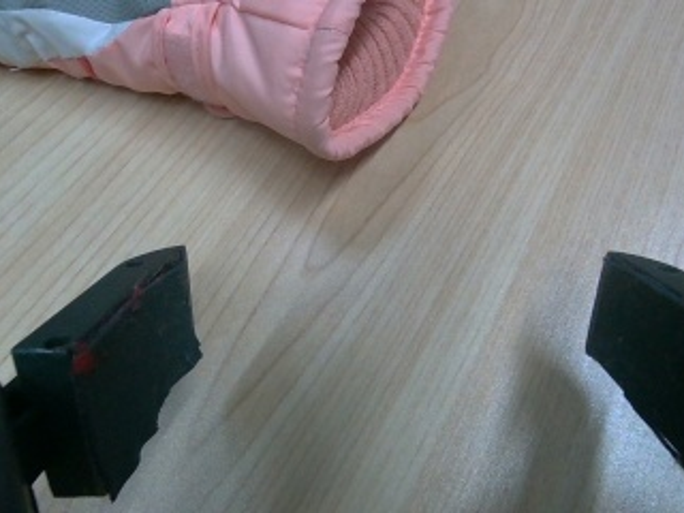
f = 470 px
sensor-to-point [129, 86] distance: 0.160 m
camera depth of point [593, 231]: 0.120 m
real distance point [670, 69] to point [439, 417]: 0.132 m
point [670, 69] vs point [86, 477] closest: point [86, 477]
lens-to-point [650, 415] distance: 0.076 m
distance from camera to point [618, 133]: 0.134 m
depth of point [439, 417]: 0.102 m
